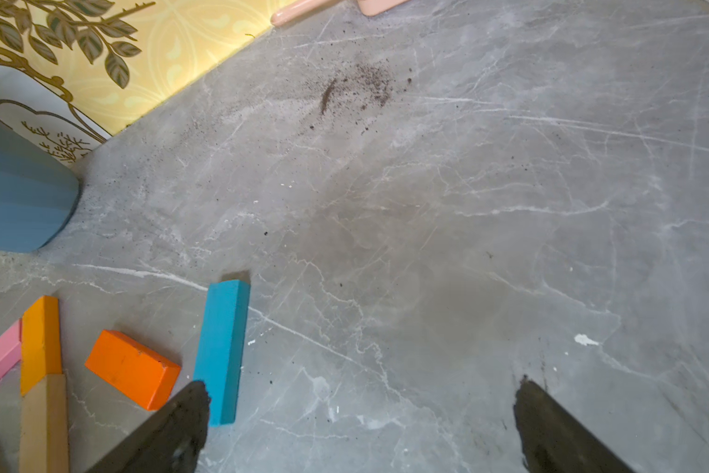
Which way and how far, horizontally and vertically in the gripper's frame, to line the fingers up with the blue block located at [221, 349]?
9.5 centimetres to the left and 8.8 centimetres down
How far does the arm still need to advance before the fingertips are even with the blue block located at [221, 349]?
about 9.7 centimetres
